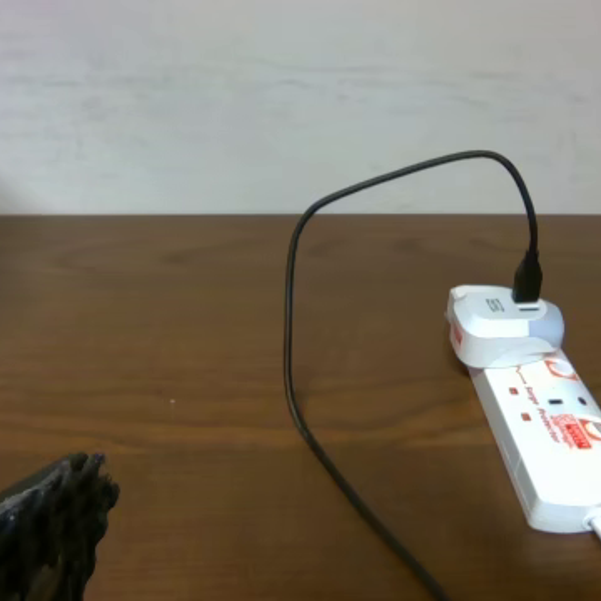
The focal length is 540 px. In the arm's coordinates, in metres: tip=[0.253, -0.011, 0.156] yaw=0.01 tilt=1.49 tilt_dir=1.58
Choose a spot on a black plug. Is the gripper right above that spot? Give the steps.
Black plug: pixel (526, 276)
Spot straight below the gripper: below the image
Gap right in the image ~ 0.107 m
Gap up in the image ~ 0.243 m
Image right, in the arm's axes = (cos(yaw), sin(yaw)) = (cos(0.01), sin(0.01)) = (1.000, 0.010)
Image up, in the arm's axes = (-sin(yaw), cos(yaw)) = (-0.010, 1.000)
Move = gap right * image right + gap up * image up = 0.107 * (1.000, 0.010) + 0.243 * (-0.010, 1.000) = (0.105, 0.244) m
Goal = tip + move = (0.253, -0.011) + (0.105, 0.244) = (0.358, 0.233) m
Distance to move = sqrt(0.105**2 + 0.244**2) = 0.266 m
Lined up (within 0.02 m)? 0.266 >= 0.02, so no
